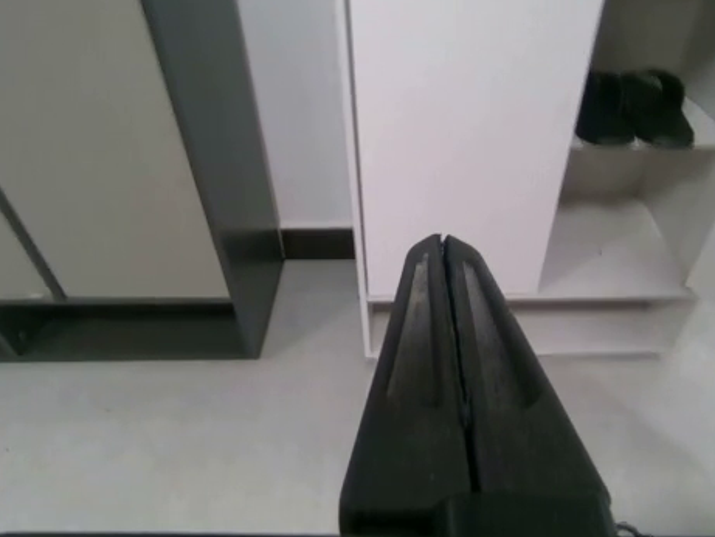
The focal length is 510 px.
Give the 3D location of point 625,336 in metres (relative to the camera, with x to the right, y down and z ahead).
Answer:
(0.423, 0.106, 0.775)

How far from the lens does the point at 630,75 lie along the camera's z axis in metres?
0.698

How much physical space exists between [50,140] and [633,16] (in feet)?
2.477

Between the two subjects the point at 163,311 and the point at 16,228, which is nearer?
the point at 16,228

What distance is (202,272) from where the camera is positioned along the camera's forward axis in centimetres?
69.4

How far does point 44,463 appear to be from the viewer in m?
0.727

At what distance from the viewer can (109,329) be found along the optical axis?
2.759ft

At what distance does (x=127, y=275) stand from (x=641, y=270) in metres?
0.721

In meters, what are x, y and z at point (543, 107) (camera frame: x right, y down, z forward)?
(0.195, -0.168, 0.526)

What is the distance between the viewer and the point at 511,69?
1.648ft

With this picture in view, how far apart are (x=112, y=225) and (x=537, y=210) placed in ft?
1.694

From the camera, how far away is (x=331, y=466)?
0.688 metres

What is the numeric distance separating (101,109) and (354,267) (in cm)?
50.8

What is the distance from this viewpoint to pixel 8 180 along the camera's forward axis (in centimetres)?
62.4

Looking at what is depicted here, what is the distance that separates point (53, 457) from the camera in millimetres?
732

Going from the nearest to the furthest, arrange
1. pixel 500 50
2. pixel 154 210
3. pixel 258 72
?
pixel 500 50 → pixel 154 210 → pixel 258 72

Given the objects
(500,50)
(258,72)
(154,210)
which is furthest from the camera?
(258,72)

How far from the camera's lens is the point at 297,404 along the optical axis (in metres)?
0.760

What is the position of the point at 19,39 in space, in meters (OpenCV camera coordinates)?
(-0.318, -0.216, 0.518)

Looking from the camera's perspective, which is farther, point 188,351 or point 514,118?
point 188,351

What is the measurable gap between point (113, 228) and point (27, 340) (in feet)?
1.078

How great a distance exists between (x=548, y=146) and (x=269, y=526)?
56.1 centimetres

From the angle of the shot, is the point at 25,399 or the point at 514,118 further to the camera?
the point at 25,399
